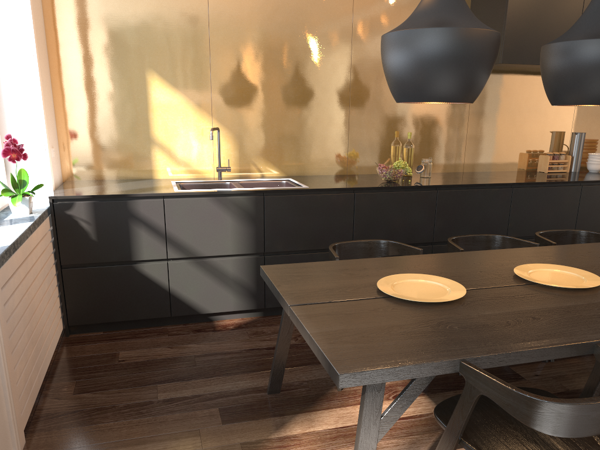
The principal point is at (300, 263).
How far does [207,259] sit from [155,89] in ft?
4.25

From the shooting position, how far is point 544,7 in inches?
148

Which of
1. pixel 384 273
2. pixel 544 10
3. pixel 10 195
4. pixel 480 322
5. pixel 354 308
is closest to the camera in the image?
pixel 480 322

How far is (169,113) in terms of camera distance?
3.71 meters

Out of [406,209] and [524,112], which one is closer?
[406,209]

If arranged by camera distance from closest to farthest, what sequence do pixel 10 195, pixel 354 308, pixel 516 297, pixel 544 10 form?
pixel 354 308
pixel 516 297
pixel 10 195
pixel 544 10

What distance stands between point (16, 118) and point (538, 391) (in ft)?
10.1

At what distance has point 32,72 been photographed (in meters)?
3.01

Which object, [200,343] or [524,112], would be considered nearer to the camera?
[200,343]

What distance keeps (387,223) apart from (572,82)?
179 cm

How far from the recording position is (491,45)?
171cm

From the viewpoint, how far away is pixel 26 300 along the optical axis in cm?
240

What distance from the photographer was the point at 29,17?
2932 millimetres

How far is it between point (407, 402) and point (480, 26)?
1225mm

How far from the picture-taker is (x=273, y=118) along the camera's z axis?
155 inches

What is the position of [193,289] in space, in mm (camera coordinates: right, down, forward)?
(-700, 165, 3392)

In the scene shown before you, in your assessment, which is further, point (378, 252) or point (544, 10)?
point (544, 10)

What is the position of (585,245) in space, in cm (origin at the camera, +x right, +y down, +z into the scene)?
(159, -10, 288)

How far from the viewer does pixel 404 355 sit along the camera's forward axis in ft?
5.09

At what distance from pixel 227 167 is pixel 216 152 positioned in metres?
0.19

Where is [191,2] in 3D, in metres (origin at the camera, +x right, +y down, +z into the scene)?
(-0.75, -1.79, 3.56)

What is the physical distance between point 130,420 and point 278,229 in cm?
156

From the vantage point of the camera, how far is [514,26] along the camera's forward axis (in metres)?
3.75
